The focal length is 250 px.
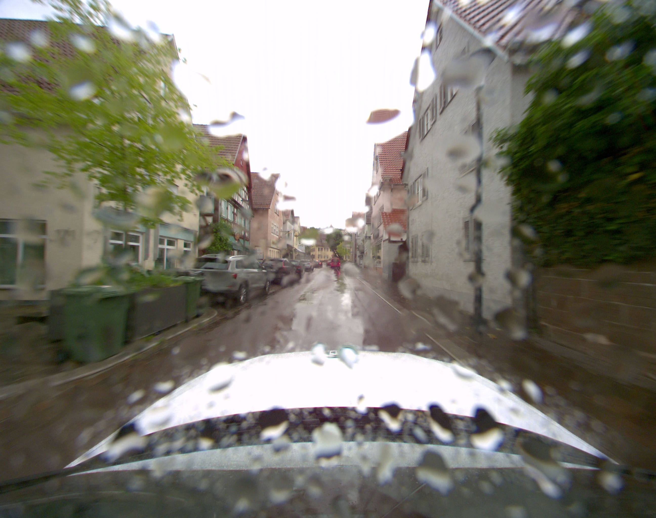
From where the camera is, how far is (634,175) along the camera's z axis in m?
2.84

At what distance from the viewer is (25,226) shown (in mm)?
7988

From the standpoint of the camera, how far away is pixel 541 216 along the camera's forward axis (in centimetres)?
419

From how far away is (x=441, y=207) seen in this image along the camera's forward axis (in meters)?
8.68

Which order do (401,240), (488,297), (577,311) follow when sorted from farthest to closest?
1. (401,240)
2. (488,297)
3. (577,311)

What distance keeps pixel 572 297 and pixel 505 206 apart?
2227mm

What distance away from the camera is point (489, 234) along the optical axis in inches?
236

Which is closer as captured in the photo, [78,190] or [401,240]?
[78,190]

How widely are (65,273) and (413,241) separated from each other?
1267 cm

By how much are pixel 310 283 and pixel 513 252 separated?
11.7m

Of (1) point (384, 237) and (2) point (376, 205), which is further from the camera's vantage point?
(2) point (376, 205)

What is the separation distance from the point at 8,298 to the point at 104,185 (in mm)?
6680

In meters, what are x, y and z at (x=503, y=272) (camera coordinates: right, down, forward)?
(3.82, 0.33, 5.50)

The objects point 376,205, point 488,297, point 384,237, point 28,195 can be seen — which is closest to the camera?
point 488,297

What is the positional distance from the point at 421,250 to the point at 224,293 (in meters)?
7.85

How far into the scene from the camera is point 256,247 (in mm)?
29109

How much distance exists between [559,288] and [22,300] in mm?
13477

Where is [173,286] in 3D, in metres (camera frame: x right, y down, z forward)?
(-3.43, 0.62, 5.30)

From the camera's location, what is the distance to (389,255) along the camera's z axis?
17.3m

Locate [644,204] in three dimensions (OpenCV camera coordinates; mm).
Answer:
(3643, -609, 2865)

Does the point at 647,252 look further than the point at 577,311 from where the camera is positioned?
No

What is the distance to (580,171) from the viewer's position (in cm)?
331

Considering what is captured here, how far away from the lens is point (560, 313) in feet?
13.6
